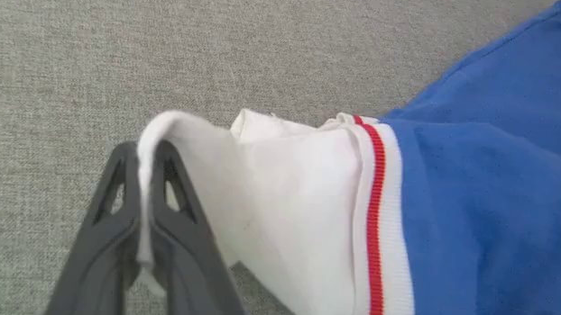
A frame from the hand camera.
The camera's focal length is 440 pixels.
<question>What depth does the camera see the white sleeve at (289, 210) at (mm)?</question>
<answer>150</answer>
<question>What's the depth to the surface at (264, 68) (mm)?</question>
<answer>216</answer>
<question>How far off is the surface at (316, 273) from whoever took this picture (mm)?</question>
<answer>149</answer>
